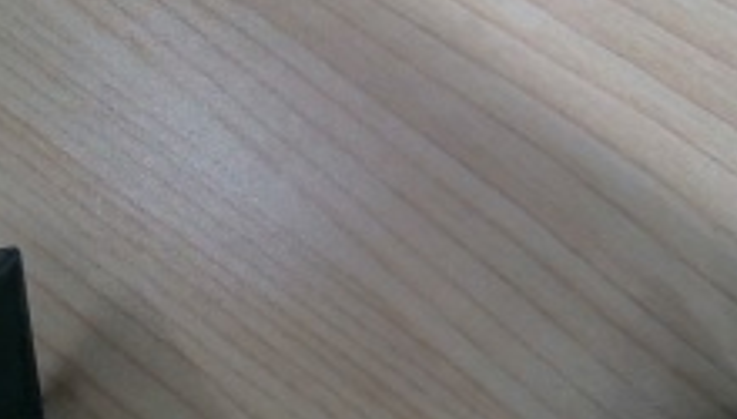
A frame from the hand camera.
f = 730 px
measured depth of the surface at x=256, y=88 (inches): 4.7
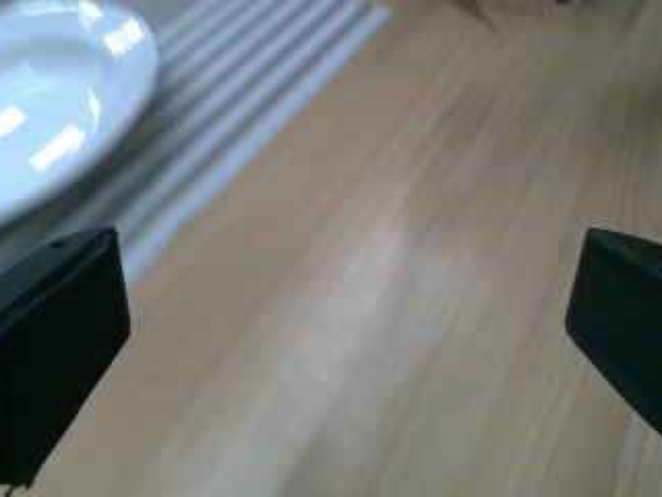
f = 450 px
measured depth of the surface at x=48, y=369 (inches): 2.5
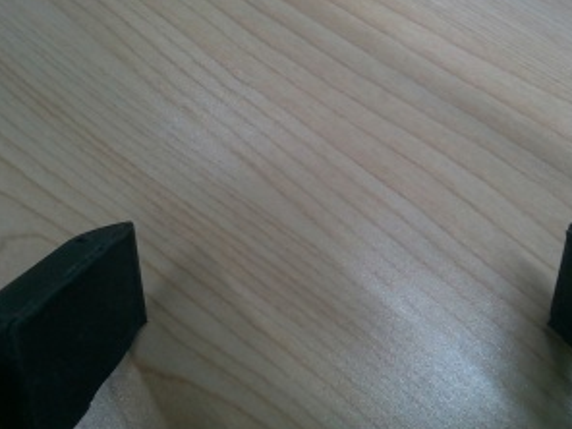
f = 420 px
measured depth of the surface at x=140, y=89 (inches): 5.1
